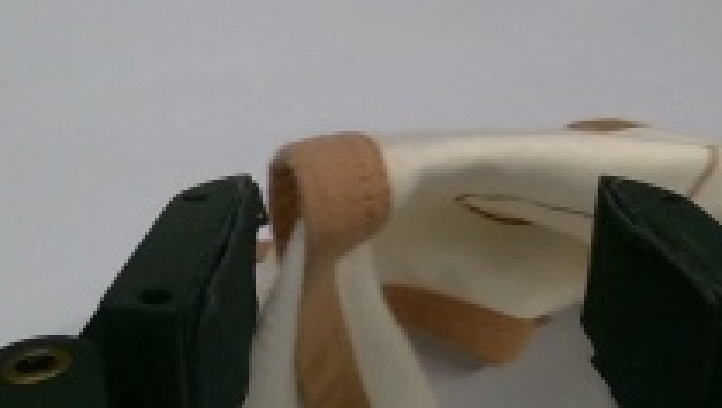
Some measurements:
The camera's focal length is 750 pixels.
Prompt: Length of the straight line joining the spot at pixel (426,333) and the spot at pixel (440,306)? Use mm. Just the number.
Response: 26

Prompt: Work out how far the spot at pixel (689,385) is from the camera's viewpoint. Use mm. Just the number.
Response: 74

Prompt: For this image, determine the depth of the spot at pixel (50,160). Use mm. Just the number.
Response: 207

Prompt: If I'm looking through this camera, how far away is the spot at pixel (354,129)? Use mm. Just the number.
Response: 240

Prompt: Taking 90 mm as the threshold, is the spot at pixel (461,288) beyond it from the camera? Answer yes or no.
Response: Yes.

Prompt: How far is the spot at pixel (440,306) from me, looking through this camera? Use mm. Just the number.
Response: 172

Prompt: Please give distance of the spot at pixel (461,288) from the spot at pixel (582,344). Use mm. Just the number.
Response: 58

Prompt: Distance of the spot at pixel (426,333) from the lens? Use mm. Just the number.
Response: 196

